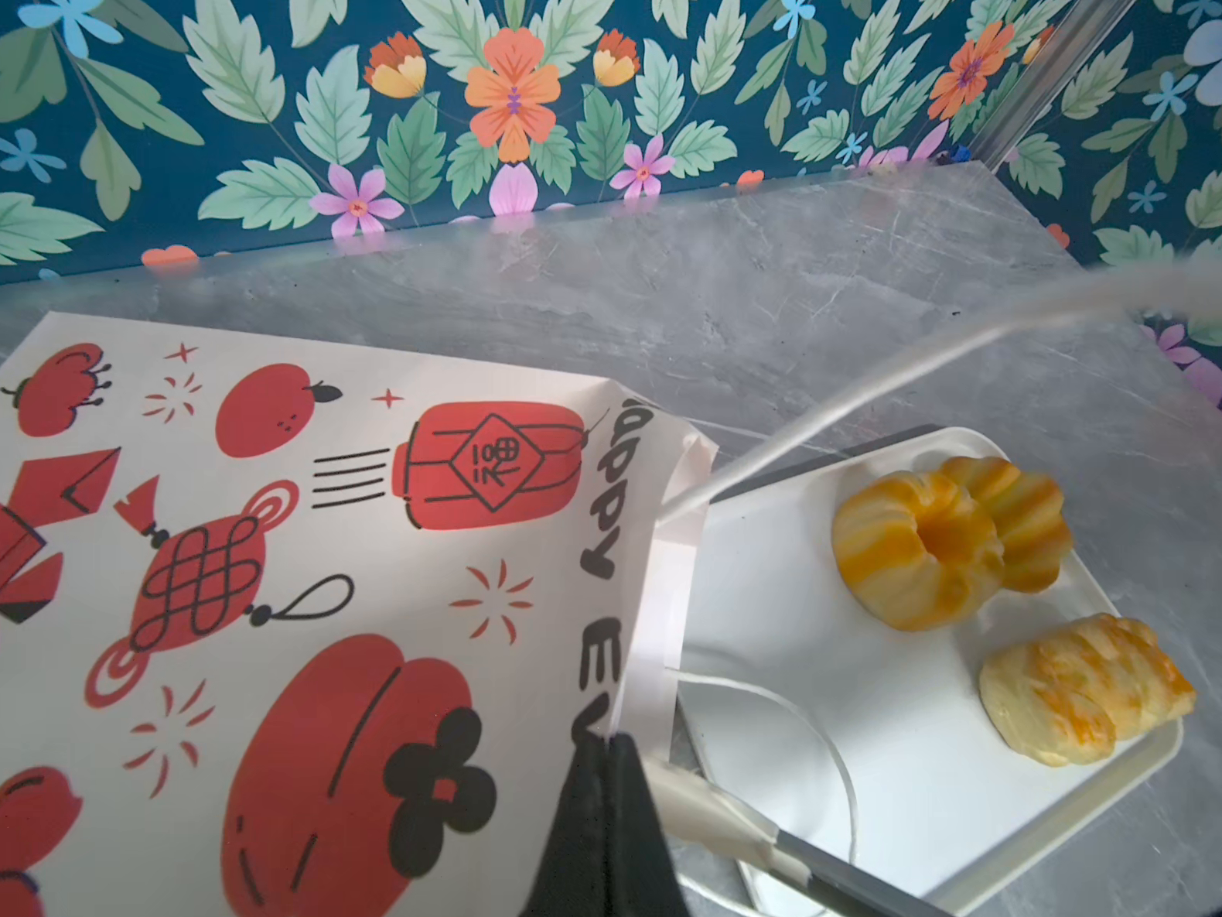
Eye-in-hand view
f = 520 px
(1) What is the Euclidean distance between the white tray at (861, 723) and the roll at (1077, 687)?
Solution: Approximately 11.3 centimetres.
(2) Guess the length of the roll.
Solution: Approximately 9.9 centimetres.
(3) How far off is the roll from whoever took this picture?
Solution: Approximately 27.7 centimetres.
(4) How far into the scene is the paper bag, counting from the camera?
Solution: Approximately 17.3 centimetres.
